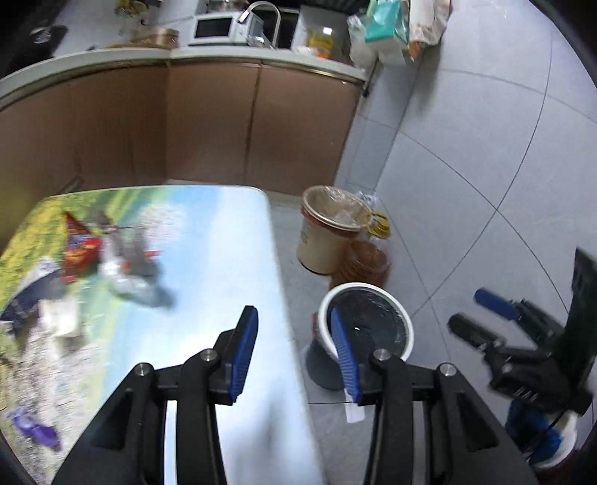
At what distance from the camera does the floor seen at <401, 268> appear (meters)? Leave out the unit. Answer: 0.689
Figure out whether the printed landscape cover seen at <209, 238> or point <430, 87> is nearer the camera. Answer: printed landscape cover seen at <209, 238>
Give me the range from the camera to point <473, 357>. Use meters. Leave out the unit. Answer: 0.333
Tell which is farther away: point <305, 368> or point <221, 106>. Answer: point <221, 106>
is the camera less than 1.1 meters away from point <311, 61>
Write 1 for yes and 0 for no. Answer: 1
